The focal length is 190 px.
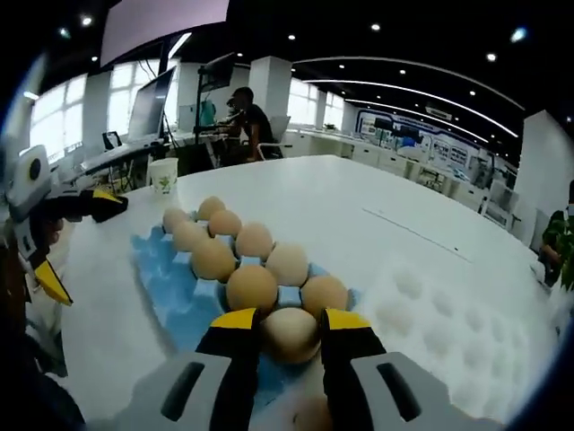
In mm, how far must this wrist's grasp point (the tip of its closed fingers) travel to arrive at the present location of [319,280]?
22

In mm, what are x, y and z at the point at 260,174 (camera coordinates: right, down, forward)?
(-88, -143, 549)

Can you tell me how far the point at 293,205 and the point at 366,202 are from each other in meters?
0.192

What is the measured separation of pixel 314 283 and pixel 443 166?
3.326 m

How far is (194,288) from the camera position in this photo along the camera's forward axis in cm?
14.6

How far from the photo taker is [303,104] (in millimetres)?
5153

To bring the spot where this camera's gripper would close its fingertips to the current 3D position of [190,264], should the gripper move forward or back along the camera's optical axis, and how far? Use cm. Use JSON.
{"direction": "forward", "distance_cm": 2.8}

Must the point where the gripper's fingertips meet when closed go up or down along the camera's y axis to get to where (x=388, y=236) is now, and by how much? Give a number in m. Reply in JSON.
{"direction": "up", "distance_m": 0.030}

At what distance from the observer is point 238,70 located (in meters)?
3.718

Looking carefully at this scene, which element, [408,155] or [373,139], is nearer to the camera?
[408,155]

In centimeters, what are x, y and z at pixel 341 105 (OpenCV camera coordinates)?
(178.1, -408.2, 552.0)

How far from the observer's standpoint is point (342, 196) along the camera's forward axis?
456 millimetres

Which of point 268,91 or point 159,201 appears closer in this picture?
point 159,201

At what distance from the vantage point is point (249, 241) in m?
0.184

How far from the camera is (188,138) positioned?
5.343 feet

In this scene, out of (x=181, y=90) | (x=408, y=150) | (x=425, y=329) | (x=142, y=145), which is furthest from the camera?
(x=181, y=90)

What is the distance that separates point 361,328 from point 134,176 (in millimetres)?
2297

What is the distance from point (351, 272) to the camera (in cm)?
22.5

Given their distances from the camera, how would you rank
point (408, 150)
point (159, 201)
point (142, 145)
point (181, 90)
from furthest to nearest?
point (181, 90) > point (408, 150) > point (142, 145) > point (159, 201)

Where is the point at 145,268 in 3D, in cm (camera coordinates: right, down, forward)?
(-15.2, 4.8, 15.3)

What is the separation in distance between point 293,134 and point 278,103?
1.466m

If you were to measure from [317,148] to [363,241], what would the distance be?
122.34 inches

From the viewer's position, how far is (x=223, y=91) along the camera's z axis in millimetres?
3776

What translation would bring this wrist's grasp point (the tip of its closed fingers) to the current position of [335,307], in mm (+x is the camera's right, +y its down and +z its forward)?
(23, 9, 3)

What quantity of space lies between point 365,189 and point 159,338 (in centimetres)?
58.4

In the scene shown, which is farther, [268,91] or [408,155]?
[268,91]

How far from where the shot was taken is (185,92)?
315.3cm
